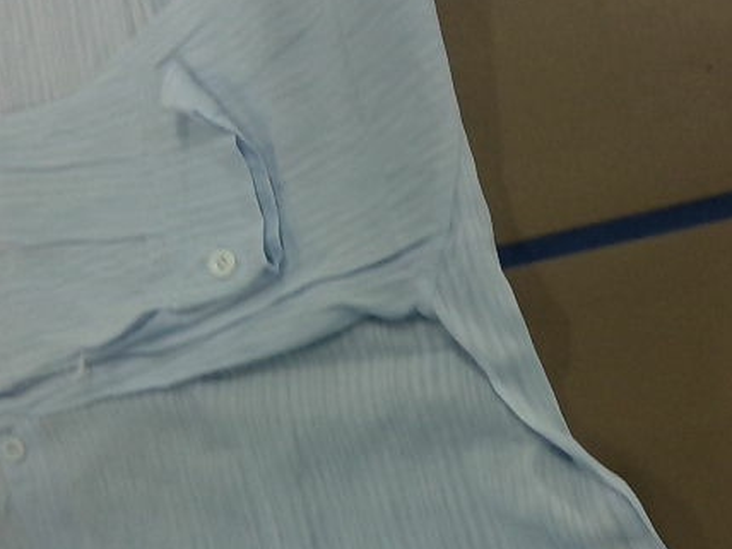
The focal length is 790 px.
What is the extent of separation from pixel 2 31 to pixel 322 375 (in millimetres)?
236

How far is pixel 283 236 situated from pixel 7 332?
0.503 feet

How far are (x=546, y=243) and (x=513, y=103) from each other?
0.059 meters

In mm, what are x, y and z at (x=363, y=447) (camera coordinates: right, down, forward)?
(-1, 73, 338)

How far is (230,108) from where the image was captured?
358 mm

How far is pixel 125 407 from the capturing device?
37.9cm

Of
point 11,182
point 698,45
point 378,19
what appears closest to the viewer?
point 698,45

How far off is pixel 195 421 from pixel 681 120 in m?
0.245

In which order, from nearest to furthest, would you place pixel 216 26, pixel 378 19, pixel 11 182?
pixel 378 19 → pixel 216 26 → pixel 11 182

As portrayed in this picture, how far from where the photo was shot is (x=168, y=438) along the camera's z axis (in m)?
0.372

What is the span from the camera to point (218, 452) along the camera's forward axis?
36.3 centimetres

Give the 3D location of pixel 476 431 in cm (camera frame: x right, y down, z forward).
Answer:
(4.5, 6.4, 31.9)

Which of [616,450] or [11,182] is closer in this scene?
[616,450]

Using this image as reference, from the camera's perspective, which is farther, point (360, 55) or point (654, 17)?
point (360, 55)

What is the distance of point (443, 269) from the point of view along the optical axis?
0.318 metres

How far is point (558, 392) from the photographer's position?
0.310m

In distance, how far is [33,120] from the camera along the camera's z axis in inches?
15.63

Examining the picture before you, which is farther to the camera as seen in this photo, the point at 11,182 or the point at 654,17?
the point at 11,182

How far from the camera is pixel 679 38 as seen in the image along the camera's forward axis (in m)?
0.292

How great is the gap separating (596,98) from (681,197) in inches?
2.02

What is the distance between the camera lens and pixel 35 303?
0.395 metres

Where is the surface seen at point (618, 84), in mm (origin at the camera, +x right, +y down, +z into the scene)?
(98, -74, 301)

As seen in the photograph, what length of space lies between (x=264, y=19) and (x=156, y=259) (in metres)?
0.118
